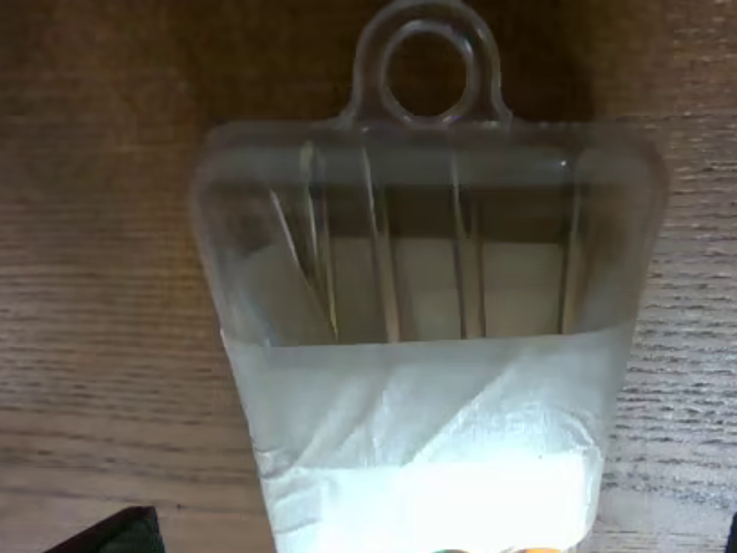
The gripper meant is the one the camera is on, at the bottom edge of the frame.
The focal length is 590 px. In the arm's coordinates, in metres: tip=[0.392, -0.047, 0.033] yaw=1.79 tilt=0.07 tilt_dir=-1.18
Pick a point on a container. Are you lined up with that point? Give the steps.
Container: at (425, 244)
Going straight down, the gripper lands at: (439, 506)
Offset right in the picture ≈ -0.005 m
Offset up in the picture ≈ 0.038 m
Picture right, in the arm's axes = (cos(yaw), sin(yaw)) = (cos(1.79), sin(1.79)) = (-0.217, 0.976)
Picture up, in the arm's axes = (-sin(yaw), cos(yaw)) = (-0.976, -0.217)
Move = offset right × picture right + offset up × picture up = -0.005 × (-0.217, 0.976) + 0.038 × (-0.976, -0.217) = (-0.036, -0.013) m
Goal = tip + move = (0.392, -0.047) + (-0.036, -0.013) = (0.356, -0.060) m
Distance to move = √((-0.036)² + (-0.013)²) = 0.038 m
Lined up (within 0.02 m)? 0.038 ≥ 0.02, so no
